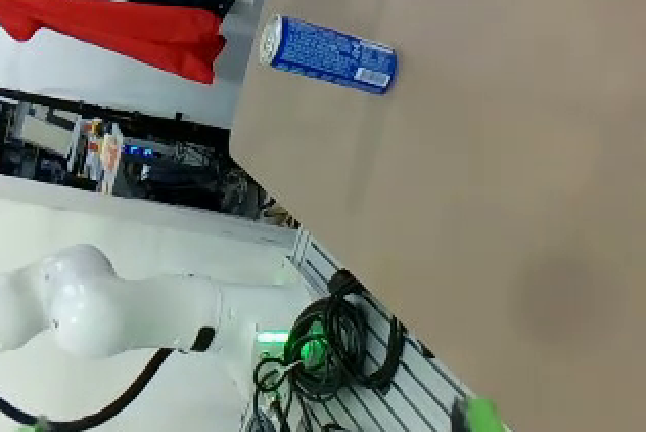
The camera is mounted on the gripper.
the blue can range from camera: 69.6 cm
estimated width of the blue can: 4.9 cm
length estimate for the blue can: 13.9 cm
